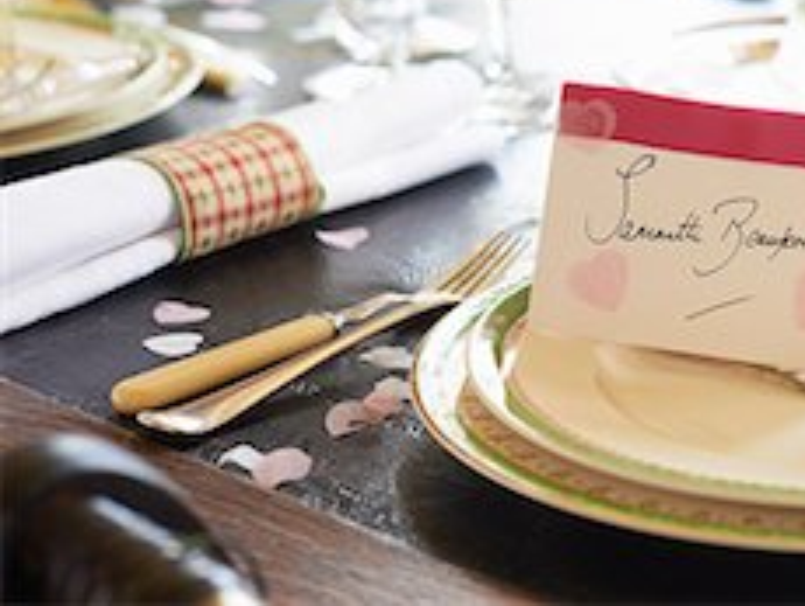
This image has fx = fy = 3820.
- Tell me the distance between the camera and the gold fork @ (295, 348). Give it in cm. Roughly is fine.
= 127
